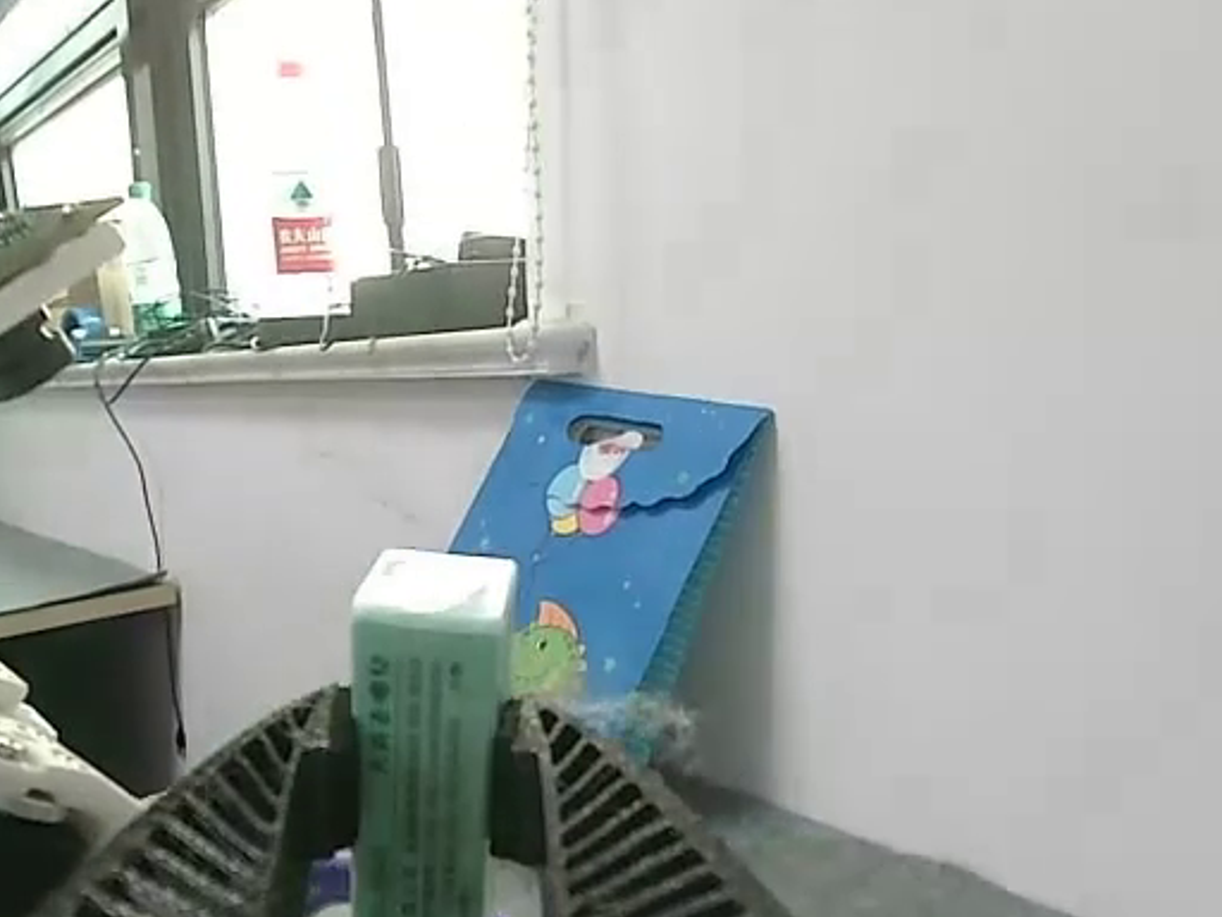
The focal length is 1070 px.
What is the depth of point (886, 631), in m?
0.537
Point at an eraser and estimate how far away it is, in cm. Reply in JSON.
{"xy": [428, 822], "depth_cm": 12.5}
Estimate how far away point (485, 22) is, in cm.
79.8
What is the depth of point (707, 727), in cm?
63.8
